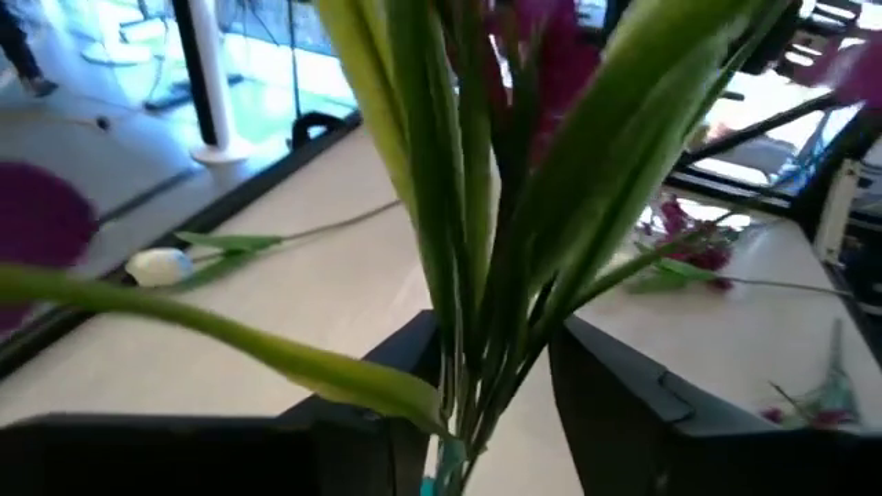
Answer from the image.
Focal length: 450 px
please estimate depth for the green leaf at <360, 383>
Measure in inches. No need to be exact. Reply in plain English.
The range from the camera to the green leaf at <360, 383> is 3in.
Can you tell whether the white tulip is broader than 3in?
no
